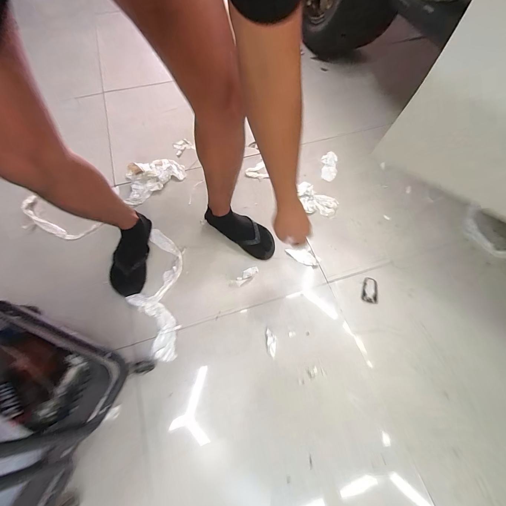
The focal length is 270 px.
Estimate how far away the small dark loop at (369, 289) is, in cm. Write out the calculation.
Edge pixels: (369, 277), (369, 303)
Real span ≈ 8.2 cm
Span in pixels = 303 - 277 = 26 px
Distance from the camera = focal length · real span / span in pixels = 270 · 8.2 / 26 = 85.2 cm
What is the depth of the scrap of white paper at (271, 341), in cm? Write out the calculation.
Edge pixels: (269, 329), (271, 357)
Real span ≈ 8.1 cm
Span in pixels = √((271 - 269)² + (357 - 329)²) = 28 px
Distance from the camera = focal length · real span / span in pixels = 270 · 8.1 / 28 = 78.1 cm
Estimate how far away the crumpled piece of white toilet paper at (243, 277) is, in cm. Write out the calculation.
Edge pixels: (232, 286), (257, 267)
Real span ≈ 10.1 cm
Span in pixels = √((257 - 232)² + (286 - 267)²) = 31 px
Distance from the camera = focal length · real span / span in pixels = 270 · 10.1 / 31 = 88.0 cm
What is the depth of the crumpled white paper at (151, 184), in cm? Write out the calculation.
Edge pixels: (126, 176), (186, 176)
Real span ≈ 22.8 cm
Span in pixels = 186 - 126 = 60 px
Distance from the camera = focal length · real span / span in pixels = 270 · 22.8 / 60 = 102.6 cm
